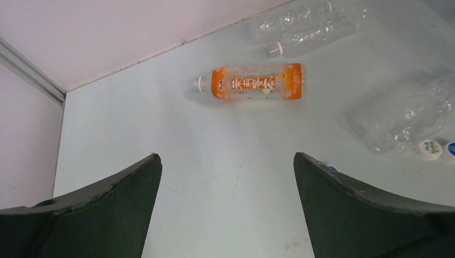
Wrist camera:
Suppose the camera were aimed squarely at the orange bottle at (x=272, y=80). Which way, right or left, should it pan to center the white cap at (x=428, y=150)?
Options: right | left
right
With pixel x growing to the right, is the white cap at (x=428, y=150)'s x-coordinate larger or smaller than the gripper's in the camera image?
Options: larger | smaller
larger
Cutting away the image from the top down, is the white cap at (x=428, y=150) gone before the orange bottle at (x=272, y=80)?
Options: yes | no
no
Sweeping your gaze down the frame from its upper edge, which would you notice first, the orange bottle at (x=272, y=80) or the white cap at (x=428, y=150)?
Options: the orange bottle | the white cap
the orange bottle
